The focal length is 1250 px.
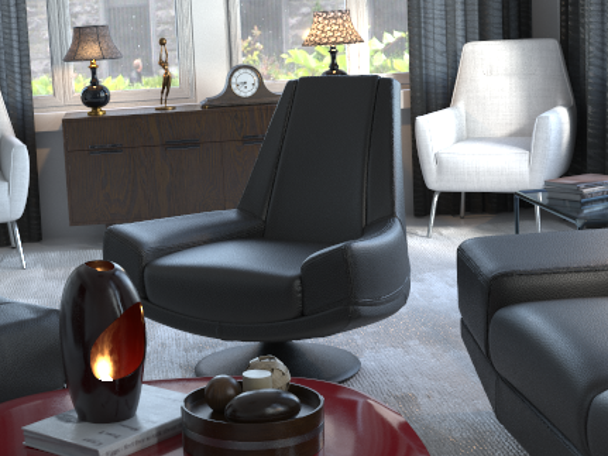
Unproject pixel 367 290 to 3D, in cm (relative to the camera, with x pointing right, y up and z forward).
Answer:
(16, -16, 319)

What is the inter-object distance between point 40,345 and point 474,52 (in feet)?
11.4

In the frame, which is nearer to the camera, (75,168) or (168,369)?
(168,369)

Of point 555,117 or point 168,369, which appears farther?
point 555,117

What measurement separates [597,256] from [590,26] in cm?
261

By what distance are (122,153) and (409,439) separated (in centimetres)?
345

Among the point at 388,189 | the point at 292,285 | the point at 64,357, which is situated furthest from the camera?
the point at 388,189

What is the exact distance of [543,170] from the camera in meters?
5.33

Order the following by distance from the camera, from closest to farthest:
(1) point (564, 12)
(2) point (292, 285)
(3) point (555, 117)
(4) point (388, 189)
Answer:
(2) point (292, 285) → (4) point (388, 189) → (3) point (555, 117) → (1) point (564, 12)

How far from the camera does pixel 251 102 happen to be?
18.3ft

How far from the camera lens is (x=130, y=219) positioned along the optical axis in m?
5.53

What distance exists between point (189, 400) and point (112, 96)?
12.8ft

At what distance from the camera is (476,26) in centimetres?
596

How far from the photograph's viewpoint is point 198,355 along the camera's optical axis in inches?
150

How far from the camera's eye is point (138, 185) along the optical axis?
5.51 m

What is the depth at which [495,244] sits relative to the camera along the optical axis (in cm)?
316

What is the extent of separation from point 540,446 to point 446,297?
1.77m

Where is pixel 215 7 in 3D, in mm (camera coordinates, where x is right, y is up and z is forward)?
(-422, 1046, 5913)

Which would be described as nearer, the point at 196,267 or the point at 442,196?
the point at 196,267

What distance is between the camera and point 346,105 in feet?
12.5

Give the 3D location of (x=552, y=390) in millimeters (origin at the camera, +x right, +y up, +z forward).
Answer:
(476, -314, 2512)

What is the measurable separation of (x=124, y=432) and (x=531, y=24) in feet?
14.3

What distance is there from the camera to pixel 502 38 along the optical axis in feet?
19.6
